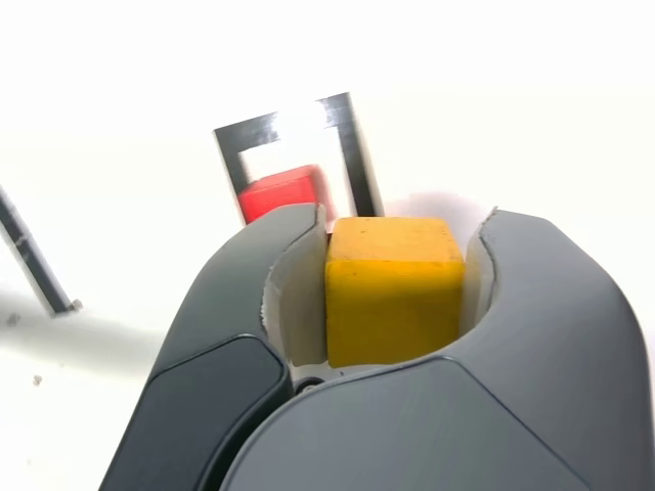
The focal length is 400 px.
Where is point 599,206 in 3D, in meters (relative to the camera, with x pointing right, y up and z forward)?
(0.179, 0.026, 0.258)

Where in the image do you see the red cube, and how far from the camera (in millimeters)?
(277, 192), 236 millimeters

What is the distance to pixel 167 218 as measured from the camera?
0.951 ft

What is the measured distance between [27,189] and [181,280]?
0.425 ft

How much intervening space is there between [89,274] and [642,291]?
1.347ft

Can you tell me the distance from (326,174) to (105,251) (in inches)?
7.15

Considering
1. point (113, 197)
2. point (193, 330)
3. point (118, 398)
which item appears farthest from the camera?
point (118, 398)

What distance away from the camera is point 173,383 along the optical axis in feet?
0.22

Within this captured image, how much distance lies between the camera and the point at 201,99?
0.26m

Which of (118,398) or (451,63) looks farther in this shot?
(118,398)

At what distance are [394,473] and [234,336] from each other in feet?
0.12

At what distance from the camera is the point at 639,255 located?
0.27m

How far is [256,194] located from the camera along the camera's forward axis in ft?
0.78

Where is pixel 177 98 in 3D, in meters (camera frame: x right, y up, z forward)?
(-0.095, 0.095, 0.257)

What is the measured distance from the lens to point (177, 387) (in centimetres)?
6.7

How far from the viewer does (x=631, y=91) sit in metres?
0.23

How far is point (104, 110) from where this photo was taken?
264 millimetres
